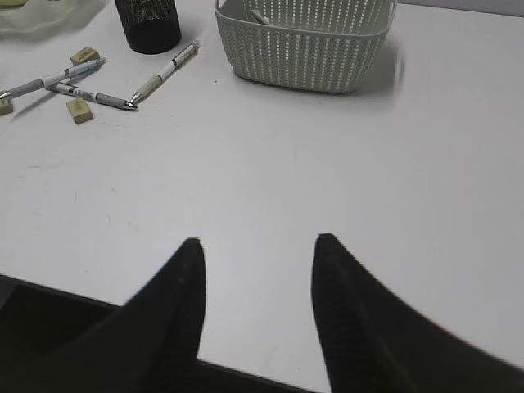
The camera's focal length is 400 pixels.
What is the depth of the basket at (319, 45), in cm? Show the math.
True size ~ 18.5 cm
Edge pixels: (223, 46), (381, 46)
Size in pixels = 381 - 223 = 158 px
Distance from the camera = focal length * true size / size in pixels = 400 * 18.5 / 158 = 46.8 cm
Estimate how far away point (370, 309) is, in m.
0.079
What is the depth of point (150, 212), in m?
0.403
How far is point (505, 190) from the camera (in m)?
0.408
